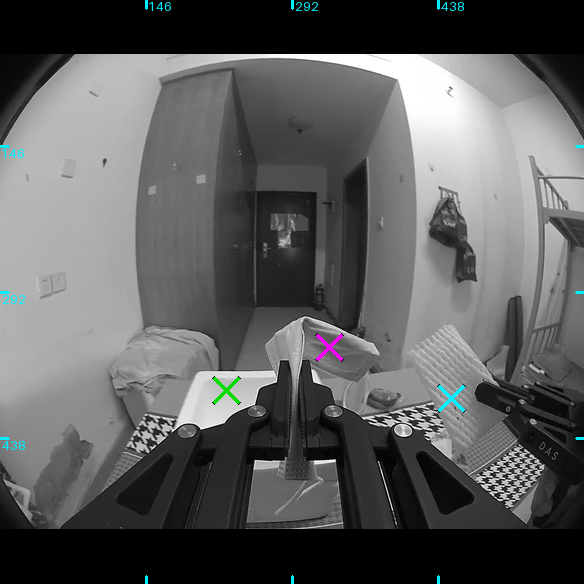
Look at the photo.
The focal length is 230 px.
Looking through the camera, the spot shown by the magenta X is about 150 millimetres away.
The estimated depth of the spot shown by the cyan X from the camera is 145 millimetres.
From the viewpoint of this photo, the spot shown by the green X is 306 millimetres away.
